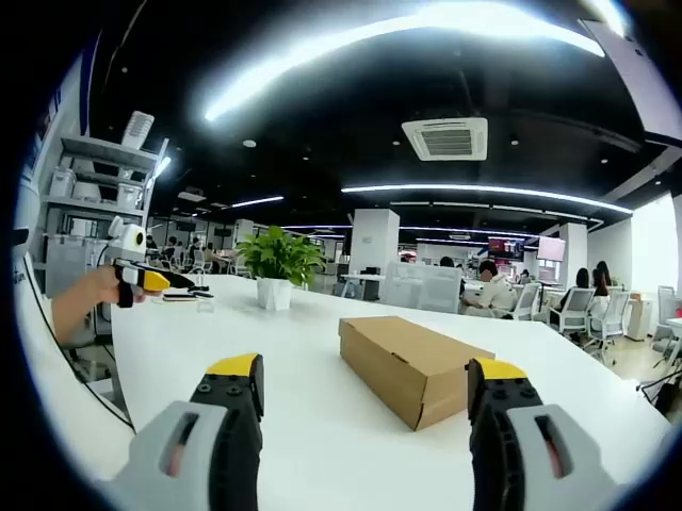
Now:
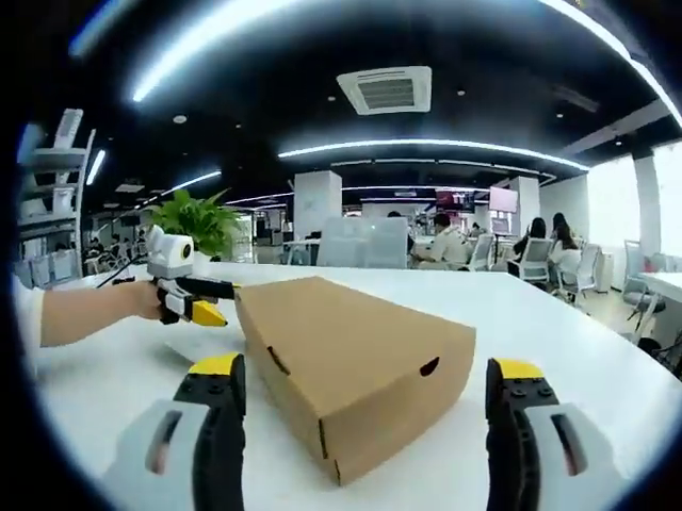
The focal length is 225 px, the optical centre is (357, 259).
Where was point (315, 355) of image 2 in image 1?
[414, 356]
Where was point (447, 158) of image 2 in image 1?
[500, 204]
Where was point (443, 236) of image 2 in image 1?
[492, 284]
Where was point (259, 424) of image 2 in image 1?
[361, 401]
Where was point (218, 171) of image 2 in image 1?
[282, 197]
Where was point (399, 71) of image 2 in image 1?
[458, 122]
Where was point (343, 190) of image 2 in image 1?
[400, 228]
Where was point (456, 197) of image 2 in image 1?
[507, 245]
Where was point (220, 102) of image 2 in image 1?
[290, 134]
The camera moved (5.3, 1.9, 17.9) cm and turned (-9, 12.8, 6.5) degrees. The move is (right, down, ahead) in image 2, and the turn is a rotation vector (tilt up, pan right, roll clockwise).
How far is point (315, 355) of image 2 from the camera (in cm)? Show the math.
Same point in image 1: (414, 356)
Lens distortion: too large to triangulate
Depth by eye ≈ 14.1 cm
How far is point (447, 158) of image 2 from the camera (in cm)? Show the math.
Same point in image 1: (500, 204)
Lens distortion: too large to triangulate
Depth by eye ≈ 446.4 cm
